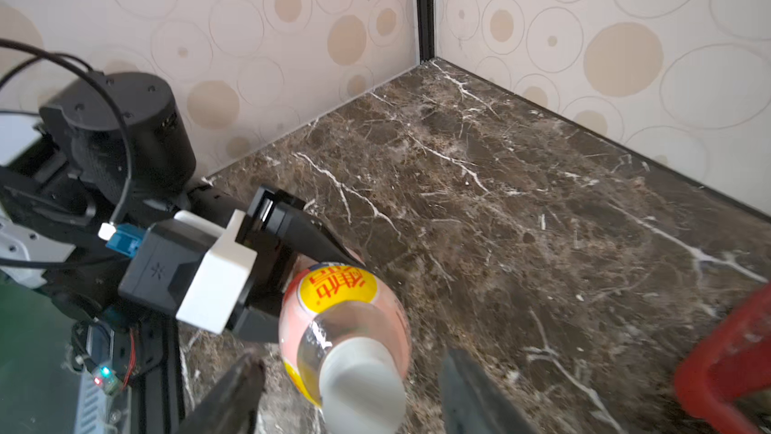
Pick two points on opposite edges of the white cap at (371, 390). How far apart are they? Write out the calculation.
Real size ≈ 2.8 cm
Edges: (322, 403), (402, 383)
Size in pixels = √((402 - 322)² + (403 - 383)²) = 82 px
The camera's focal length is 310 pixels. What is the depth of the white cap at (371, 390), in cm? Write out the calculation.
Distance = focal length × real size / size in pixels = 310 × 2.8 / 82 = 10.6 cm
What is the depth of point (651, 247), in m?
0.38
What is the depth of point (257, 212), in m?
0.21
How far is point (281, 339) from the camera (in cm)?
15.2
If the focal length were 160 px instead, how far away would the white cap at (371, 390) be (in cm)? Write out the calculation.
Distance = focal length × real size / size in pixels = 160 × 2.8 / 82 = 5.5 cm
